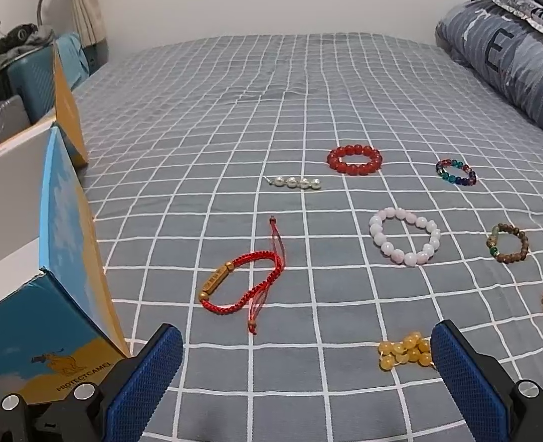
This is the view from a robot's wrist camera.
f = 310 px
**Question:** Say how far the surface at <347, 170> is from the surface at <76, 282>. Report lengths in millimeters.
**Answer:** The distance is about 320 millimeters.

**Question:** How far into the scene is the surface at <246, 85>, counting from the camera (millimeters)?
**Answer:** The surface at <246, 85> sits about 729 millimeters away.

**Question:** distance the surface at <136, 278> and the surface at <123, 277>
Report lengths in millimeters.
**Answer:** Somewhere around 15 millimeters.

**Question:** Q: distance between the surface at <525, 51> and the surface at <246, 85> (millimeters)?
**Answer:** It comes to 781 millimeters.

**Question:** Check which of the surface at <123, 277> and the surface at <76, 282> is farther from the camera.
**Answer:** I think the surface at <123, 277>.

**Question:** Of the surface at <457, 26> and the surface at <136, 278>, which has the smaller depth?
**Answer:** It looks like the surface at <136, 278> is nearer.

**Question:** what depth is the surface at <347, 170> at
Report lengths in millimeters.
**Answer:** 375 millimeters.

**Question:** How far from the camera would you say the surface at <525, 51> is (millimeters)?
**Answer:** Its depth is about 535 millimeters.

